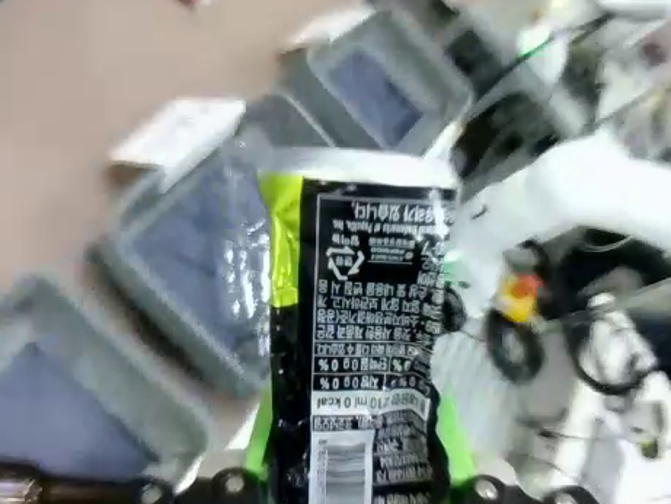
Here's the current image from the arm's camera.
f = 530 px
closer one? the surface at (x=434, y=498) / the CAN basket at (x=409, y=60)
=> The surface at (x=434, y=498).
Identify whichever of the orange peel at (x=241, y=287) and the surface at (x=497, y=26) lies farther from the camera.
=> Not found.
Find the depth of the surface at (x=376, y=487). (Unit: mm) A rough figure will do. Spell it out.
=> One hundred twenty-five millimetres.
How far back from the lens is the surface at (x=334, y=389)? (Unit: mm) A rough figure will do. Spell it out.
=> One hundred twenty-two millimetres.
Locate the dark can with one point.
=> (x=361, y=361)
